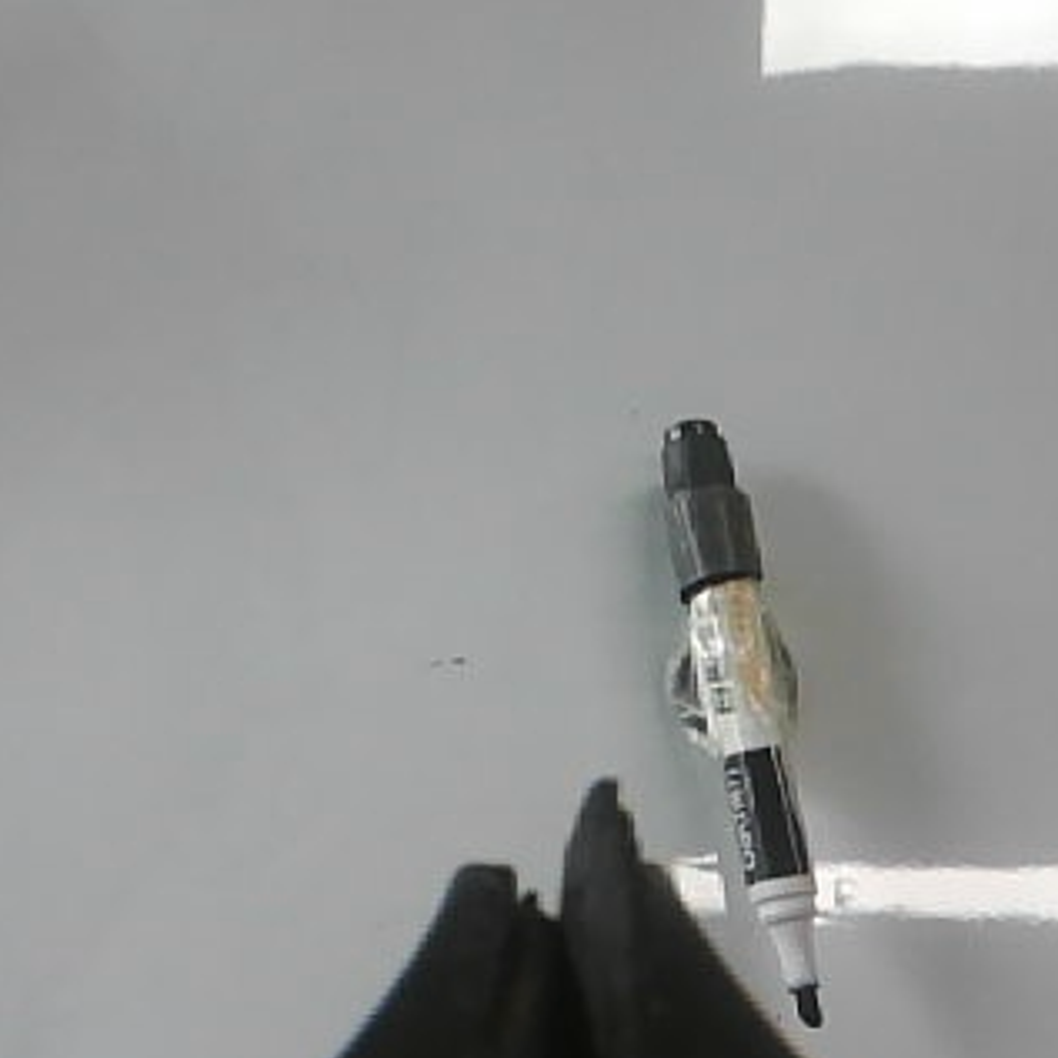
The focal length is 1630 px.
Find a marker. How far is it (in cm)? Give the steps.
Pixel: (715, 555)
Opposite edges: (685, 422), (815, 1025)
Span in pixels = √((815 − 685)² + (1025 − 422)²) = 617 px
Real span ≈ 13.8 cm
Distance = focal length × real span ÷ span in pixels = 1630 × 13.8 ÷ 617 = 36.5 cm
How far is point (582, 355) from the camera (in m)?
0.405
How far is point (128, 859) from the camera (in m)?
0.373
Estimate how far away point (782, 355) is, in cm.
40.5
